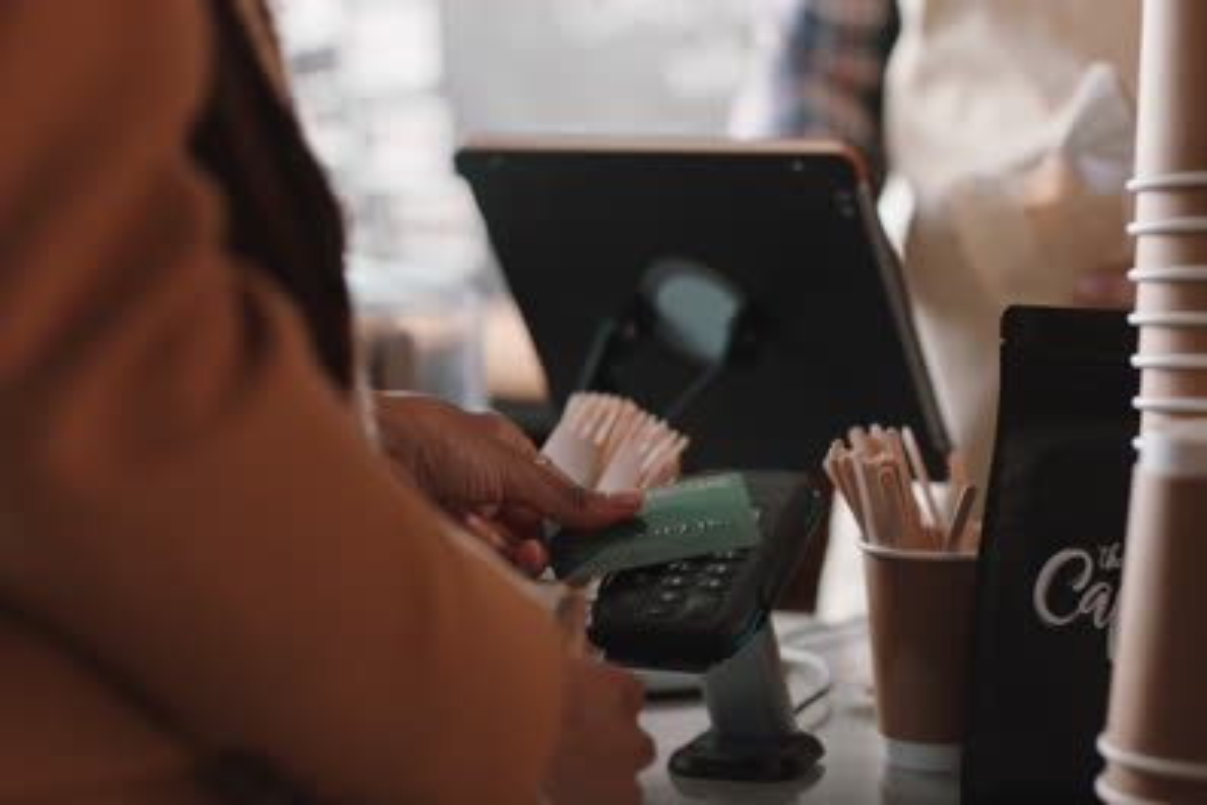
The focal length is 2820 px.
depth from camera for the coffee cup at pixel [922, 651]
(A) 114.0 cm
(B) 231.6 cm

A

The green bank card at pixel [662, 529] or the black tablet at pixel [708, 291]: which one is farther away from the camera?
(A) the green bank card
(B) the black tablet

B

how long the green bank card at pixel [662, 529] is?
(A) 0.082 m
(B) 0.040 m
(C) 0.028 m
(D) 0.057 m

A

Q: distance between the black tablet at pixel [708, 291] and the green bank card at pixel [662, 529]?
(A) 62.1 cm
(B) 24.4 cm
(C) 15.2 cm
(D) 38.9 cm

D

